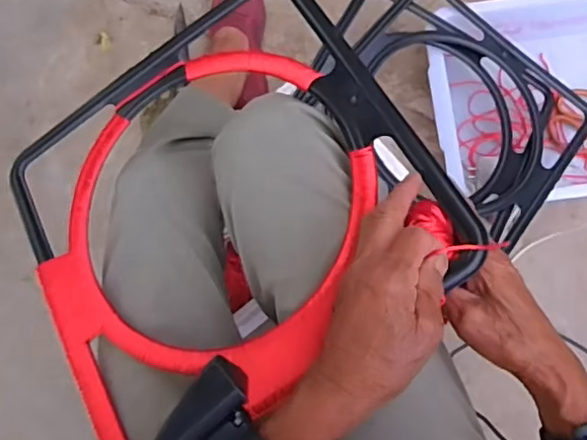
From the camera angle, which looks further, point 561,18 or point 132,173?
point 561,18

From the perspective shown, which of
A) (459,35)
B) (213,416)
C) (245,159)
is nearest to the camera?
(213,416)

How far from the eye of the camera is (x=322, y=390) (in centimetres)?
34.7

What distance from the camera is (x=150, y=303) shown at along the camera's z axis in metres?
0.483

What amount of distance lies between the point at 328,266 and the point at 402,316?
94mm

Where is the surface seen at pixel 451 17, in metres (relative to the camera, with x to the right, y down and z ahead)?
(0.231, -0.294, 0.841)

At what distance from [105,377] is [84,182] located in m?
0.171

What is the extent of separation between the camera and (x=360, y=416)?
1.153ft

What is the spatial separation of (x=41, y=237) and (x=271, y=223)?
226 mm

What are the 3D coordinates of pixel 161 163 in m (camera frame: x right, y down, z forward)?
(-0.114, -0.049, 0.505)

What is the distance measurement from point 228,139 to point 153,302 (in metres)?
0.150

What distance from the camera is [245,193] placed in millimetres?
447

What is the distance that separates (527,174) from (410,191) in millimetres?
464

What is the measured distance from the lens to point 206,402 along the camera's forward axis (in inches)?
14.34

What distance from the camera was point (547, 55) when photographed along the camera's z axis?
35.86 inches

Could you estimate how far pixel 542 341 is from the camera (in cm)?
38.2

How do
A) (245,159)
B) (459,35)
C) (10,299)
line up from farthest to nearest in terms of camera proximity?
1. (10,299)
2. (459,35)
3. (245,159)

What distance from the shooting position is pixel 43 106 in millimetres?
965

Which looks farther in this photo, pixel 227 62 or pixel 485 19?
pixel 485 19

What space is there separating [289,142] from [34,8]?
2.446ft

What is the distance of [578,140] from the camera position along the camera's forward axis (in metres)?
0.813

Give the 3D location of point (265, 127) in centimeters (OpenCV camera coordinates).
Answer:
(-2.2, -7.1, 44.6)
